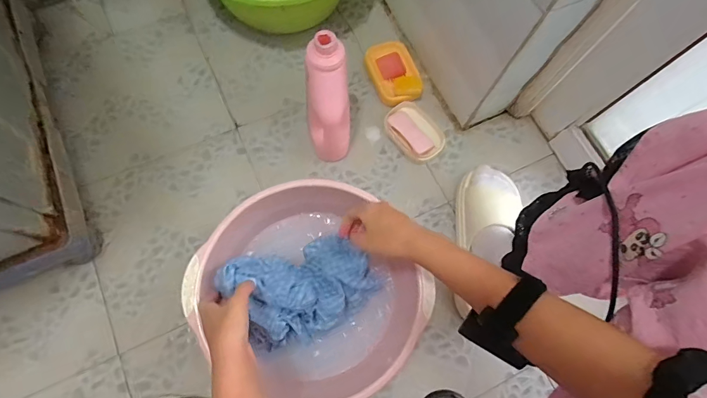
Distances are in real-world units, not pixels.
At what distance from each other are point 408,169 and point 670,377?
50.0 cm

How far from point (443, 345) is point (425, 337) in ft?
0.105

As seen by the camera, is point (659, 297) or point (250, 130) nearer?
point (659, 297)

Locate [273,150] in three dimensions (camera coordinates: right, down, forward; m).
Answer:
(-0.150, -0.092, 0.696)

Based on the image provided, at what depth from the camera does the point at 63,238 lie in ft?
1.808

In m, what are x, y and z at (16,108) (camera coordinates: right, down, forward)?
(-0.516, -0.139, 0.563)

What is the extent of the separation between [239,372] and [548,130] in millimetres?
657

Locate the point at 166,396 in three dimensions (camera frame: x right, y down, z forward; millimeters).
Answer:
(-278, 294, 548)

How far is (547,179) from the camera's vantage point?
0.702 m

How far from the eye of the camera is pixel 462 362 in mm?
593

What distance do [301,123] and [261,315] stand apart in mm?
375

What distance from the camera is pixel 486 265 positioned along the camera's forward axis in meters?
0.360

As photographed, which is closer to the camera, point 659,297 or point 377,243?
point 659,297

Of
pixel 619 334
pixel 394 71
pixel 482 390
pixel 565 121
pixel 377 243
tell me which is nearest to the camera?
pixel 619 334

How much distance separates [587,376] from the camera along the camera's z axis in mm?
291

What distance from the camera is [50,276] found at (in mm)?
603

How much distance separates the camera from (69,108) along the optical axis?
700 millimetres

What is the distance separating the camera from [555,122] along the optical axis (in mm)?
667

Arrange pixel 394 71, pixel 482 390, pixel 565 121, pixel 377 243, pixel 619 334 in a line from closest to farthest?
pixel 619 334, pixel 377 243, pixel 482 390, pixel 565 121, pixel 394 71

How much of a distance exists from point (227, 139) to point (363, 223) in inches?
14.87

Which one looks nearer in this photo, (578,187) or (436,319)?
(578,187)

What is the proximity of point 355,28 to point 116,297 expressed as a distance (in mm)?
673

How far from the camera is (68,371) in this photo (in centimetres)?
56.8
